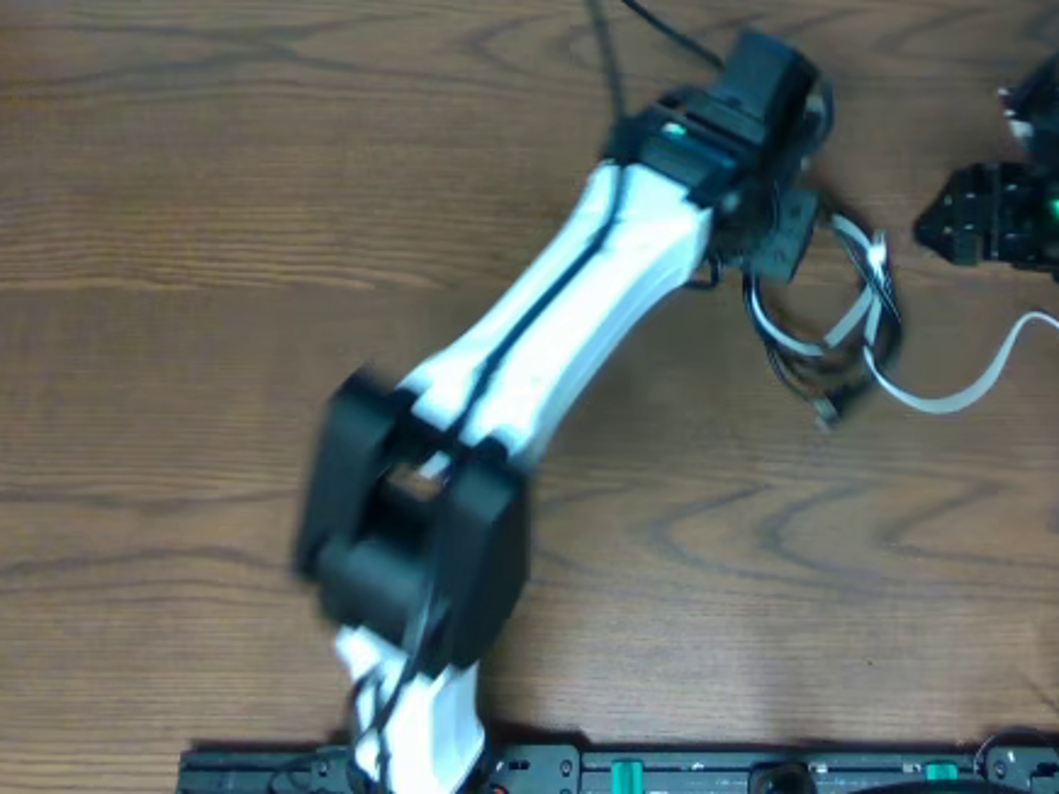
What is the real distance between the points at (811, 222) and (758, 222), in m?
0.060
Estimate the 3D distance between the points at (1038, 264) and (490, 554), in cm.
44.1
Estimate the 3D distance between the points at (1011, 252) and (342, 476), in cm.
45.3
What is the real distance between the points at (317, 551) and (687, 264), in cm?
23.0
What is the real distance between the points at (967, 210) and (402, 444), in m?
0.411
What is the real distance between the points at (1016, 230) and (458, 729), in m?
0.468
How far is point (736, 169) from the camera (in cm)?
58.3
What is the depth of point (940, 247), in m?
0.773
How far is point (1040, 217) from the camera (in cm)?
71.6
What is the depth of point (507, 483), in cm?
45.4
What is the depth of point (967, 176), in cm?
73.6
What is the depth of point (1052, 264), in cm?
74.1
